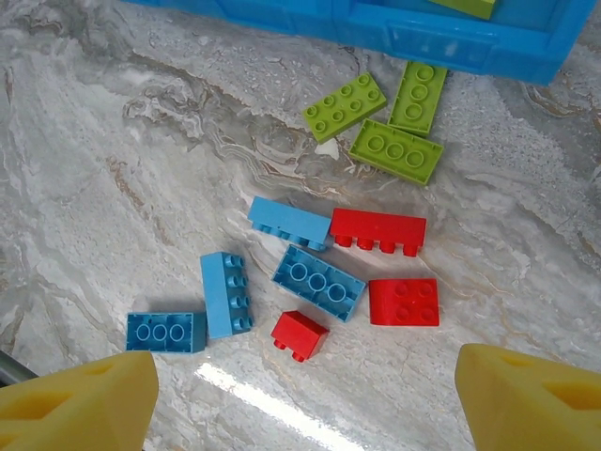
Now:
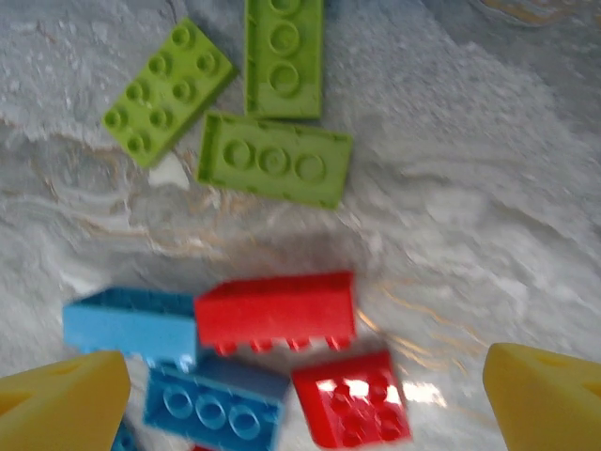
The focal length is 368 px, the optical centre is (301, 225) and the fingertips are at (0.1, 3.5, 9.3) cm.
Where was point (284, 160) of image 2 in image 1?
[402, 152]
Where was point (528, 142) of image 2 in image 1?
[544, 175]
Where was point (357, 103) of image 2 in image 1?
[449, 135]
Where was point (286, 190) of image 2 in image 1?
[398, 168]
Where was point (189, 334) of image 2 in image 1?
[325, 226]
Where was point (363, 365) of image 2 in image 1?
[418, 278]
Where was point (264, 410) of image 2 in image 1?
[352, 284]
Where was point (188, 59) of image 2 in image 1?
[363, 91]
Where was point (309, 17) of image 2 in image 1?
[435, 85]
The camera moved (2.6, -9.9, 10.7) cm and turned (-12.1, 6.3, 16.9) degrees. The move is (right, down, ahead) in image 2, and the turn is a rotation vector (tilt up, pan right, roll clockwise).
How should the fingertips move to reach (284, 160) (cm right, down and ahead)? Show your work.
In image 1: (402, 152)
Lens distortion: small
Corrected for the turn = (402, 152) rotated by (12.1, -6.3, -16.9) degrees = (327, 47)
Shift in y = 47 - 160 = -113 px
Pixels from centre = 47 - 225 = -178 px
Depth = (focal length × move down - pixels from centre × move ahead) / shift = (368 × (-9.9) - (-178) × 10.7) / (-113) = (-3643.2 - (-1904.6)) / (-113) = -1738.6 / (-113) = 15.4 cm
Right of the camera = (x - centre x) × depth / focal length = (284 - 301) × 15.4 / 368 = -0.7 cm
Down from the camera = (y - centre y) × depth / focal length = (160 - 225) × 15.4 / 368 = -2.7 cm
Offset = (right, down, depth) - fingertips = (-0.7, -2.7, 15.4) - (0.1, 3.5, 9.3) = (-0.8, -6.2, 6.1) cm
Would the fingertips close on that exact spot? no
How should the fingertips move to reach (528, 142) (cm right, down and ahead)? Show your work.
In image 1: (544, 175)
Lens distortion: small
Corrected for the turn = (544, 175) rotated by (12.1, -6.3, -16.9) degrees = (469, 34)
Shift in y = 34 - 142 = -108 px
Pixels from centre = 34 - 225 = -191 px
Depth = (focal length × move down - pixels from centre × move ahead) / shift = (368 × (-9.9) - (-191) × 10.7) / (-108) = (-3643.2 - (-2043.7)) / (-108) = -1599.5 / (-108) = 14.8 cm
Right of the camera = (x - centre x) × depth / focal length = (528 - 301) × 14.8 / 368 = 9.1 cm
Down from the camera = (y - centre y) × depth / focal length = (142 - 225) × 14.8 / 368 = -3.3 cm
Offset = (right, down, depth) - fingertips = (9.1, -3.3, 14.8) - (0.1, 3.5, 9.3) = (9.0, -6.8, 5.5) cm
Would the fingertips close on that exact spot? no
